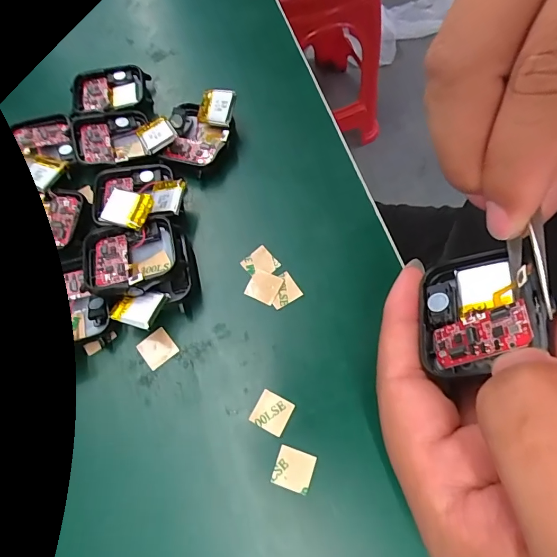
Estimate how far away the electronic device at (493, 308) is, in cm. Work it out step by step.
Edges: (485, 251), (485, 375)
Actual span ~ 3.9 cm
Span in pixels = 375 - 251 = 124 px
Focal length ~ 410 px
Depth = focal length * actual span / span in pixels = 410 * 3.9 / 124 = 12.9 cm
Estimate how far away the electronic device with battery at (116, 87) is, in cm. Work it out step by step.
Edges: (71, 90), (150, 80)
Actual span ~ 4.9 cm
Span in pixels = sqrt((150 - 71)**2 + (90 - 80)**2) = 80 px
Depth = focal length * actual span / span in pixels = 410 * 4.9 / 80 = 25.1 cm
